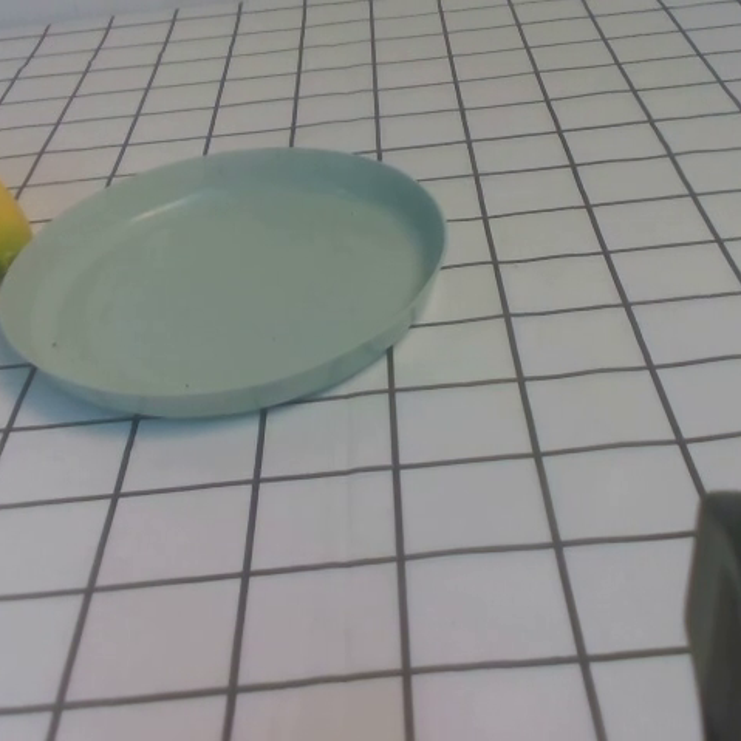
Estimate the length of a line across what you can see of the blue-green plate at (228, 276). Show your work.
Physical span: about 19.4 cm
Edge pixels: (1, 322), (445, 248)
Span in the image = sqrt((445 - 1)^2 + (322 - 248)^2) = 450 px
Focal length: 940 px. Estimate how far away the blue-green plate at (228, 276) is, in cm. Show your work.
Depth = focal length * physical span / span in the image = 940 * 19.4 / 450 = 40.5 cm
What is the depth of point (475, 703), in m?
0.263
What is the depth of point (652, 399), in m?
0.356
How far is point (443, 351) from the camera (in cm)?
39.1
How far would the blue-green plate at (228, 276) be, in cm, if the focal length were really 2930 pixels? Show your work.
Depth = focal length * physical span / span in the image = 2930 * 19.4 / 450 = 126.3 cm
